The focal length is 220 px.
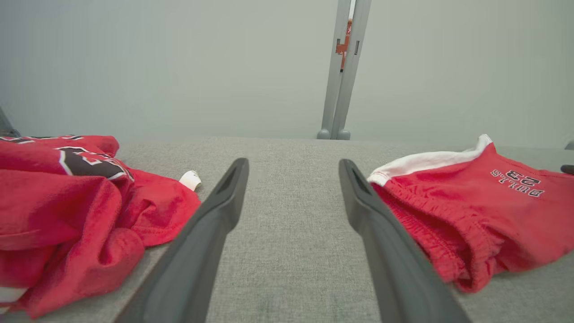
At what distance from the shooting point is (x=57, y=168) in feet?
0.488

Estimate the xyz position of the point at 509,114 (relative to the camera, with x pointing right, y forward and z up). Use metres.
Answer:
(0.743, 0.704, 0.136)

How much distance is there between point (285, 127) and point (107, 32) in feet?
1.694

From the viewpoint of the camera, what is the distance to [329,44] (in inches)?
22.41

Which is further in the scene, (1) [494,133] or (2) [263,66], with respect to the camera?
(1) [494,133]

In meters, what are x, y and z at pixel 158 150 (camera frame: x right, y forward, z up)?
(-0.197, 0.331, 0.006)

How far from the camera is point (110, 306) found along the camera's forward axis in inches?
5.90

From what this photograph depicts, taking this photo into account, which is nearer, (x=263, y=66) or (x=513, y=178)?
(x=513, y=178)

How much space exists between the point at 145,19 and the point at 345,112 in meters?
0.577

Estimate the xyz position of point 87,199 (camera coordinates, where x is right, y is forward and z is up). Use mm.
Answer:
(-151, 160, -34)

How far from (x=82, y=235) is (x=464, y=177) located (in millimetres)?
355

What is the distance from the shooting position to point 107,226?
6.16 inches

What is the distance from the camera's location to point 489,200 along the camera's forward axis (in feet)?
0.575

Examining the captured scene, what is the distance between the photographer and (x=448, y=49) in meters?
0.585

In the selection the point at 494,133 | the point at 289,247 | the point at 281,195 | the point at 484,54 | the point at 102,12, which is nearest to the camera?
the point at 289,247

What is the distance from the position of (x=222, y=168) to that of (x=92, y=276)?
17.1cm

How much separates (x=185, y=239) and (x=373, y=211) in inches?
2.38

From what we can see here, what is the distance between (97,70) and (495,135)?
125.6cm

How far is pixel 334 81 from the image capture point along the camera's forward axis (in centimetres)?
62.3

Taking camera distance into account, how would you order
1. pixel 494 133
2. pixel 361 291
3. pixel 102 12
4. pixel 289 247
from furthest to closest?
pixel 494 133 > pixel 102 12 > pixel 289 247 > pixel 361 291

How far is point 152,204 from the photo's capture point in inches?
7.61

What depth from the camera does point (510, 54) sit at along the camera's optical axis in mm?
600

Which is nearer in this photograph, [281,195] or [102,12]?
[281,195]
